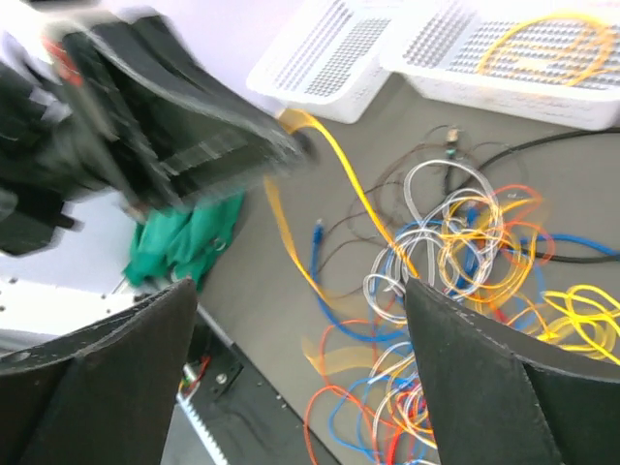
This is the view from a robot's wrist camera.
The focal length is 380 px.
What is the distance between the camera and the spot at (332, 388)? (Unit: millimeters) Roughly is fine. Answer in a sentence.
The camera sees the spot at (332, 388) at a depth of 497 millimeters.

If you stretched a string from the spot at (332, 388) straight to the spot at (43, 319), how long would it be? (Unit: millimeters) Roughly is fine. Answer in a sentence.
The spot at (43, 319) lies at a distance from the spot at (332, 388) of about 373 millimeters.

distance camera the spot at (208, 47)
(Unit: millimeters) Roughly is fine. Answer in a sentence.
The distance from the camera to the spot at (208, 47) comes out to 749 millimeters.

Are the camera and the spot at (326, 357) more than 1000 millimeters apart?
No.

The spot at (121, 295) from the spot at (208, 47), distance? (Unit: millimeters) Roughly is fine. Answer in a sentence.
From the spot at (121, 295) to the spot at (208, 47) it is 513 millimeters.

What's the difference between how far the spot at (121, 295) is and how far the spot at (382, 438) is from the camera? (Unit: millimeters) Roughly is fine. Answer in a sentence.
Seen from the camera, the spot at (121, 295) lies further off than the spot at (382, 438) by about 82 millimeters.

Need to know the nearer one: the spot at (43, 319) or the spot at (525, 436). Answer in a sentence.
Between the spot at (43, 319) and the spot at (525, 436), the one that comes first in depth is the spot at (525, 436).

